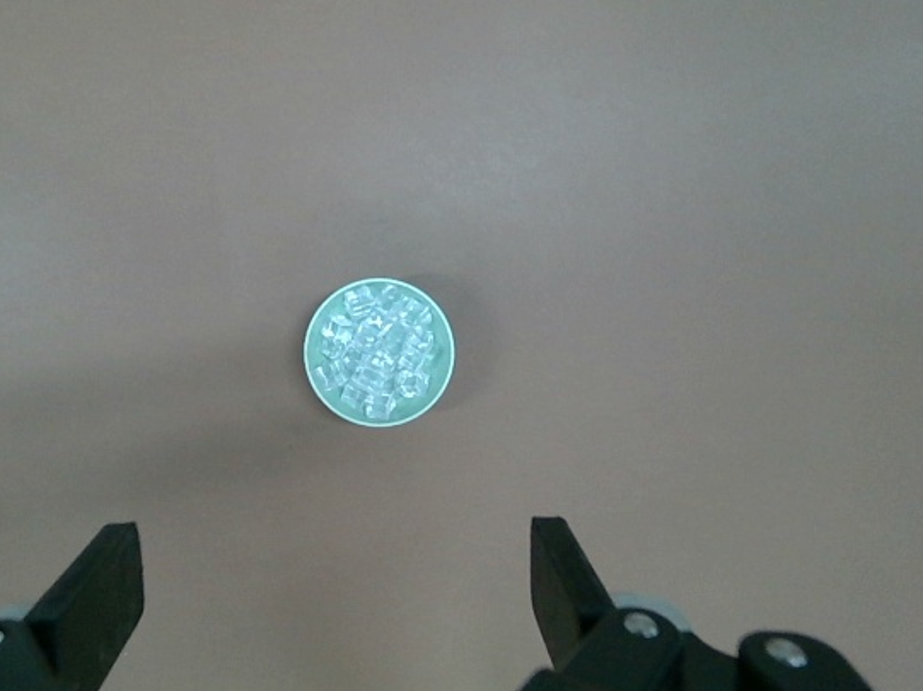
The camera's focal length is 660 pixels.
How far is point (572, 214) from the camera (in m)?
0.624
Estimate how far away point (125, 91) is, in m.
0.624
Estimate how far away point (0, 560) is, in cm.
66.8
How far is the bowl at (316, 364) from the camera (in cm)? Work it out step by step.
True size ≈ 13.4 cm
Edges: (304, 353), (454, 353)
Apparent size = 454 - 304 = 150 px
Depth = focal length * true size / apparent size = 660 * 13.4 / 150 = 59.0 cm
